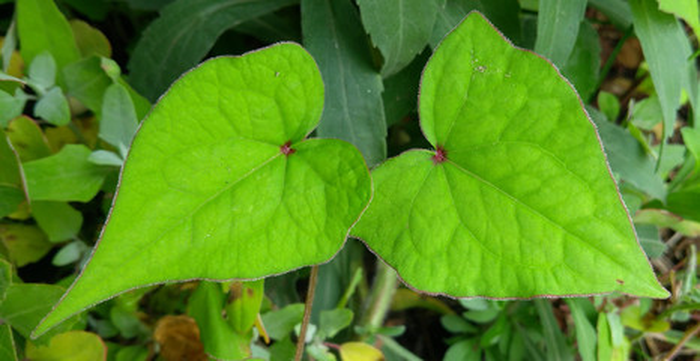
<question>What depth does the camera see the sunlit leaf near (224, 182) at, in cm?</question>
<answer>The camera is 22.4cm from the sunlit leaf near (224, 182).</answer>
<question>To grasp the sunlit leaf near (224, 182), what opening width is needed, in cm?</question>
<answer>4.9cm or so.</answer>
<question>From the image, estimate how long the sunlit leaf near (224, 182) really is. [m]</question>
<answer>About 0.083m.</answer>
